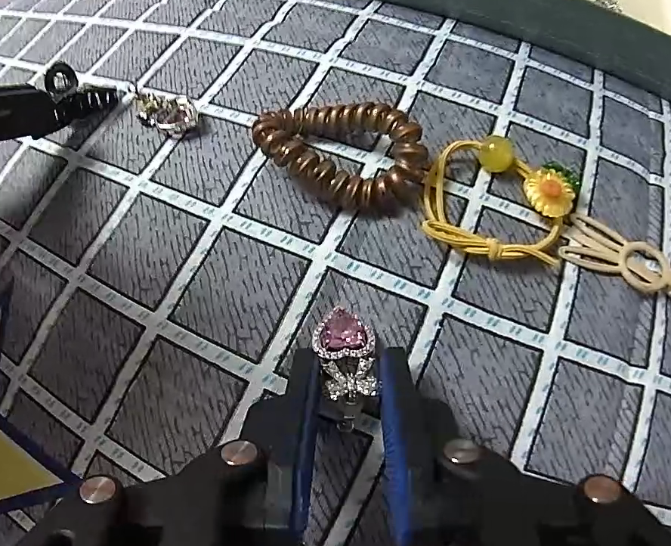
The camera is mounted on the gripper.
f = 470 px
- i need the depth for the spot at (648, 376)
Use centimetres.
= 12.5
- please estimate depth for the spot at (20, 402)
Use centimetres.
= 12.9
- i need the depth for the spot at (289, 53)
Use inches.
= 7.5
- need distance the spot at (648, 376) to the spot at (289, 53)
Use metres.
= 0.192
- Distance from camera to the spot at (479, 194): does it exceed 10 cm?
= yep
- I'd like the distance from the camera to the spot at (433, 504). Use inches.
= 2.8
